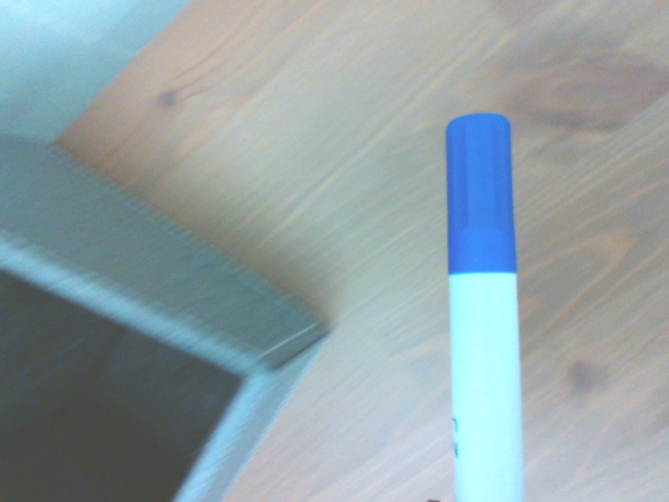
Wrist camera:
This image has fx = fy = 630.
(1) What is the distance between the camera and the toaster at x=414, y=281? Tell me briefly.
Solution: The camera can't see the toaster from here.
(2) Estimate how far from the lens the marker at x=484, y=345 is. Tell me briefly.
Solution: The marker at x=484, y=345 lies at roughly 10.5 centimetres from the camera.
